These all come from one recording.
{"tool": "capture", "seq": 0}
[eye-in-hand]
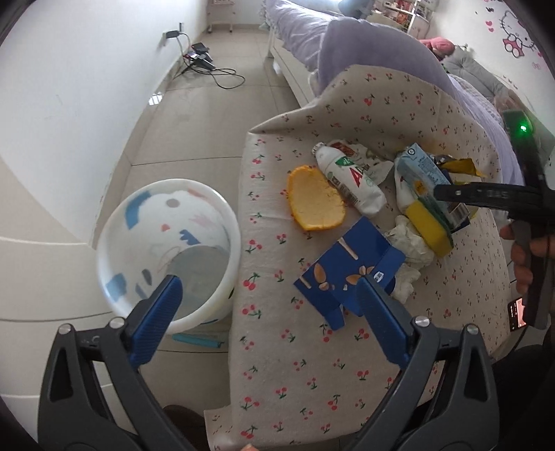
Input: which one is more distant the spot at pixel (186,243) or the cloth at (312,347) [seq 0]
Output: spot at pixel (186,243)
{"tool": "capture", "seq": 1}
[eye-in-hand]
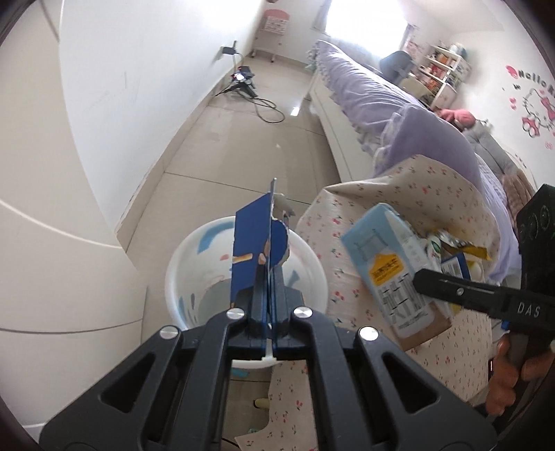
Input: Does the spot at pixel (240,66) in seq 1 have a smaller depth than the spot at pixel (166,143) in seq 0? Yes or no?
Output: No.
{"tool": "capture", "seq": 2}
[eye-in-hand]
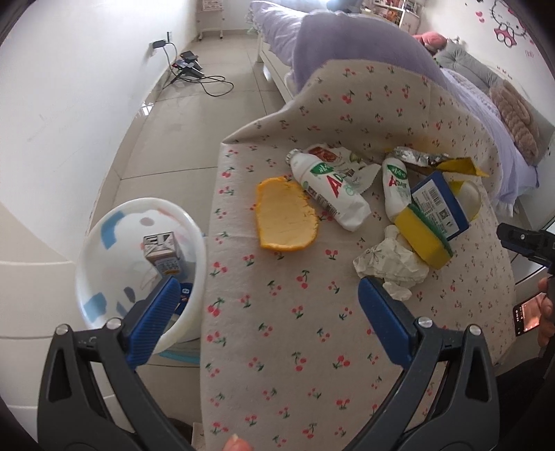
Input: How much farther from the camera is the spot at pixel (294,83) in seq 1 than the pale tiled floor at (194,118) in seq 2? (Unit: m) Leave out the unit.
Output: 0.907
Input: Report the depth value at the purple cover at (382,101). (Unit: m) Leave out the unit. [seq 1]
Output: 0.533
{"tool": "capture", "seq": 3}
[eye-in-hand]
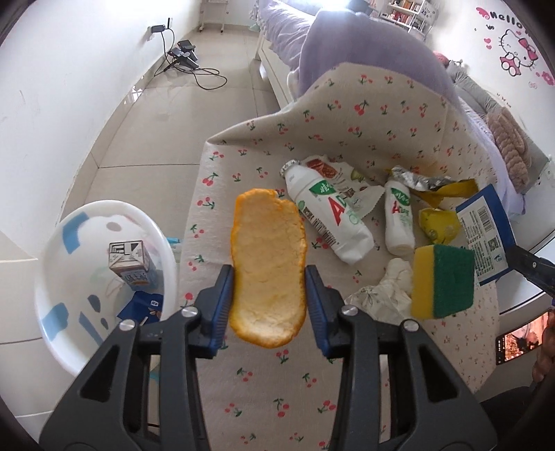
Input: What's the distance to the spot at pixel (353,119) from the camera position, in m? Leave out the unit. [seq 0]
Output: 0.266
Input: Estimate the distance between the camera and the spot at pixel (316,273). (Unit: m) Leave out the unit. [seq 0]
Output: 0.191
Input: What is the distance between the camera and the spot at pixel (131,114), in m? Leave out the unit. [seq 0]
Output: 0.623
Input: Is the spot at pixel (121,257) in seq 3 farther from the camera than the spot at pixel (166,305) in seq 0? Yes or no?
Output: Yes.
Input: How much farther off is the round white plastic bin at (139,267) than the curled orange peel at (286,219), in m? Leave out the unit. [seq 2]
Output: 0.104
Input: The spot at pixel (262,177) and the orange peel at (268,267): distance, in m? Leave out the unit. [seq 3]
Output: 0.134
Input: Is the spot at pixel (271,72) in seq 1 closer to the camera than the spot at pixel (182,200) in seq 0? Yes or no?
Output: No.
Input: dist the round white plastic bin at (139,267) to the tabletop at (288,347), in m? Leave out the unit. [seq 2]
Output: 0.287
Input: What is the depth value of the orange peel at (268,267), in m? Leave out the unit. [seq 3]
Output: 0.118
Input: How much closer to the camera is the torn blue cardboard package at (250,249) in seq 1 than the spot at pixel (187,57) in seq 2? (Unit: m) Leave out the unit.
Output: 0.942
